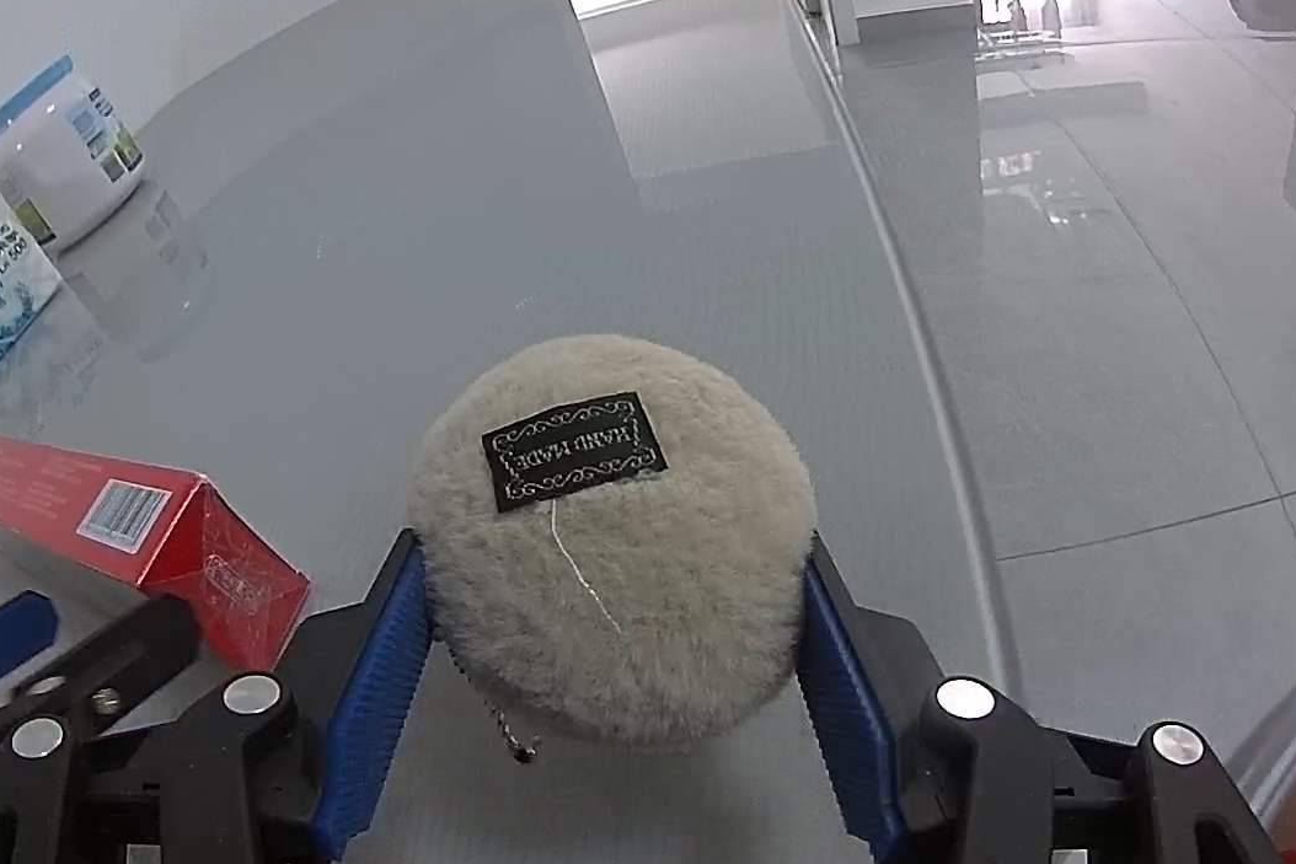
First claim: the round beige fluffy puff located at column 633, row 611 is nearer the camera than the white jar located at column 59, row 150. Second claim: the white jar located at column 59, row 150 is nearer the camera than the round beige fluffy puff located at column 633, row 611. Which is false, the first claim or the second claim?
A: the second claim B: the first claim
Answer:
A
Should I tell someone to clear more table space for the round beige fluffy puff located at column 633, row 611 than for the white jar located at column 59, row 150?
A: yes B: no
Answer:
B
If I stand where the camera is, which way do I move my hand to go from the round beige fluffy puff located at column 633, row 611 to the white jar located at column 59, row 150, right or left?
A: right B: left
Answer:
B
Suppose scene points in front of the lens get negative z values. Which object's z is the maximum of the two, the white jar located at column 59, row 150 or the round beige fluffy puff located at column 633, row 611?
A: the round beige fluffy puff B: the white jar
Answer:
A
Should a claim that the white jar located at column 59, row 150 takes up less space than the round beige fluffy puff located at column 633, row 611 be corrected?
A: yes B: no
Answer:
A
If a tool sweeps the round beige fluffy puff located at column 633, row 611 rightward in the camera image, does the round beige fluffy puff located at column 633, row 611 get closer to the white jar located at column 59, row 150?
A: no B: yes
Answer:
A
